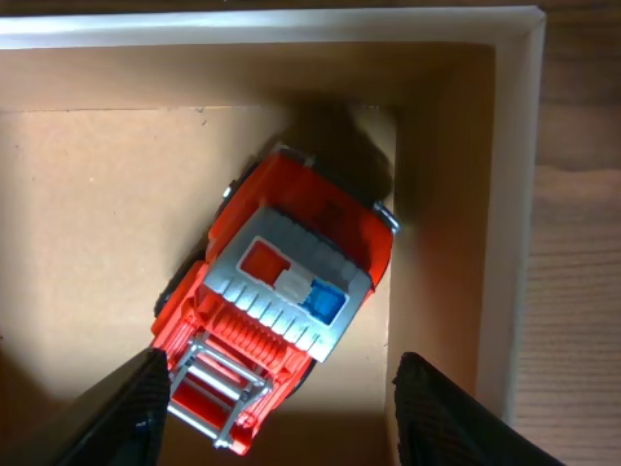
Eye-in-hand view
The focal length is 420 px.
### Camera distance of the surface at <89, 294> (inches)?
7.2 inches

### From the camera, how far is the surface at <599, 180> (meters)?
0.180 meters

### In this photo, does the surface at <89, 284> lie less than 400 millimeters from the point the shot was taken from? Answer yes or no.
yes

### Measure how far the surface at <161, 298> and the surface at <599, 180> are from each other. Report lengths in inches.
7.4 inches

